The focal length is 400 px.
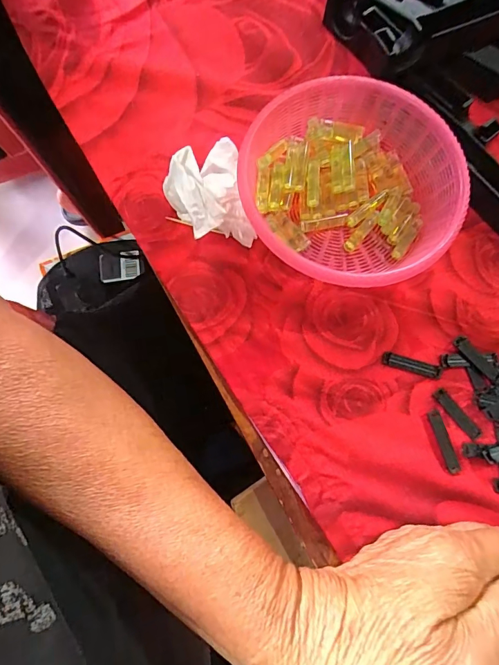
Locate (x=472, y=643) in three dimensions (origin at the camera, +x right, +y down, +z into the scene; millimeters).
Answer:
(83, 115, 148)

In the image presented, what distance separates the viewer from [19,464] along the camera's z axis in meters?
0.176

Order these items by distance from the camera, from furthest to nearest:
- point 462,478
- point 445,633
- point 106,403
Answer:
point 462,478
point 106,403
point 445,633

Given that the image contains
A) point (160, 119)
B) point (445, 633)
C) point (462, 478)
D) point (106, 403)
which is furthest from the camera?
point (160, 119)

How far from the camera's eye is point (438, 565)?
0.548ft

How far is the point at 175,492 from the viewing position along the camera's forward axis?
0.178 metres

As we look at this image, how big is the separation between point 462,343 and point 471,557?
7.31 inches

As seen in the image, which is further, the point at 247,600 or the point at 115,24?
the point at 115,24

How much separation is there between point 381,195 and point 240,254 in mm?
131

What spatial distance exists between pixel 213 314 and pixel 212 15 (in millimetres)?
293

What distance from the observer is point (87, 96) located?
351mm

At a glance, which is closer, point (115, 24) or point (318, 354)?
point (318, 354)

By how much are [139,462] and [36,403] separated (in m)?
0.053

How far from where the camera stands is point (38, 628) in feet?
0.511

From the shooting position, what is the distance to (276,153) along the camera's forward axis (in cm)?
32.8

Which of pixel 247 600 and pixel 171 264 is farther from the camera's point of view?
pixel 171 264

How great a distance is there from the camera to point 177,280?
320 millimetres

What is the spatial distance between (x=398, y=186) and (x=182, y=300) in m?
0.207

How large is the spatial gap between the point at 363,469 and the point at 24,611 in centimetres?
22.4

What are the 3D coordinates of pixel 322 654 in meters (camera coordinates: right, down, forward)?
(0.028, 0.122, 0.151)

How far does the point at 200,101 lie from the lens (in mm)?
359

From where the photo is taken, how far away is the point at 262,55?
0.372 meters

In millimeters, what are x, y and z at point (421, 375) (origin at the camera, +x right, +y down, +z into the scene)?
(136, 34, 315)
